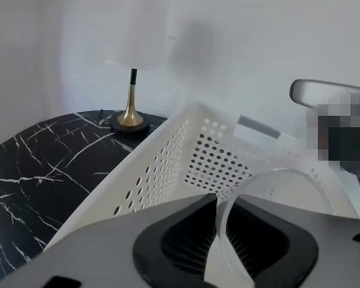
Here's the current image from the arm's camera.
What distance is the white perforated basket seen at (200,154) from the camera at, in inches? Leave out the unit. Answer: 11.5
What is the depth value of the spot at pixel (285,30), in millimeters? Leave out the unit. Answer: 258
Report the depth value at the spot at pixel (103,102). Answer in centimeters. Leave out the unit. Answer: 72.0
